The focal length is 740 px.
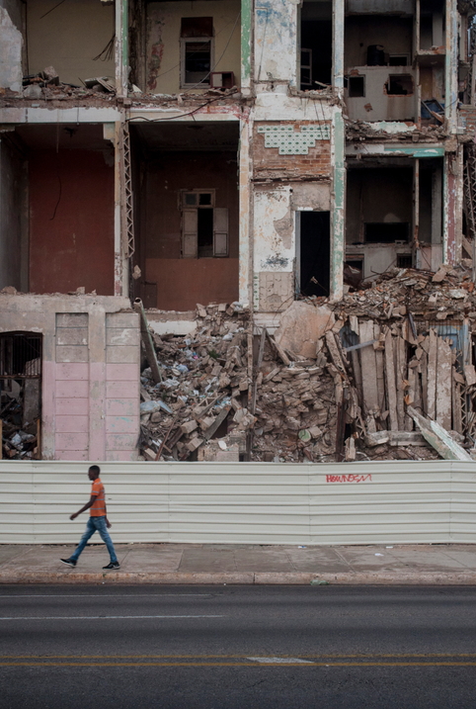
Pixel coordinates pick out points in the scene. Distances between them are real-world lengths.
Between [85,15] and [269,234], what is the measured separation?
9.26 metres

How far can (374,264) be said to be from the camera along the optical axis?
25062 mm

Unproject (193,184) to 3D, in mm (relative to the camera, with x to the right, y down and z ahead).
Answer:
(-1482, -5602, 24547)

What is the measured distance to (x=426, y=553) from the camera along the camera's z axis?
39.5ft

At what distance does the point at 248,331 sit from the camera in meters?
19.9

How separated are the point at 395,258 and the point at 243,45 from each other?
8467 mm

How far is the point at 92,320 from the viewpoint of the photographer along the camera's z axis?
17.0m

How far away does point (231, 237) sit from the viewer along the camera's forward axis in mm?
24344

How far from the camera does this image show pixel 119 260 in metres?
21.0

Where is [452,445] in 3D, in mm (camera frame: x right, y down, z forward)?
(4978, 2106, 17250)

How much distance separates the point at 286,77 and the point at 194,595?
15875 millimetres

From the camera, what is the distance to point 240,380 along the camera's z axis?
18188 millimetres

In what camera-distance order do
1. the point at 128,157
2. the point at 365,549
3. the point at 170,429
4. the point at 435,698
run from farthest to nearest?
the point at 128,157 > the point at 170,429 > the point at 365,549 > the point at 435,698

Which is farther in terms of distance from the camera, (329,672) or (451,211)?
(451,211)

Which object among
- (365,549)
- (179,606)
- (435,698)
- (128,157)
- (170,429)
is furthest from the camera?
(128,157)

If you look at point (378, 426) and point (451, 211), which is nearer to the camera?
point (378, 426)

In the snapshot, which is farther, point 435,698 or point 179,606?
point 179,606

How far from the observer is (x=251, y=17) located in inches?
824

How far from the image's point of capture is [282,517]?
12484 mm

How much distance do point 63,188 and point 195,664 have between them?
19857 millimetres

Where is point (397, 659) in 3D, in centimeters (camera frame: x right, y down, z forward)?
(145, 277, 678)

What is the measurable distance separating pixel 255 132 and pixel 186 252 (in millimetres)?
5033

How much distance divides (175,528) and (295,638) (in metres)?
5.31
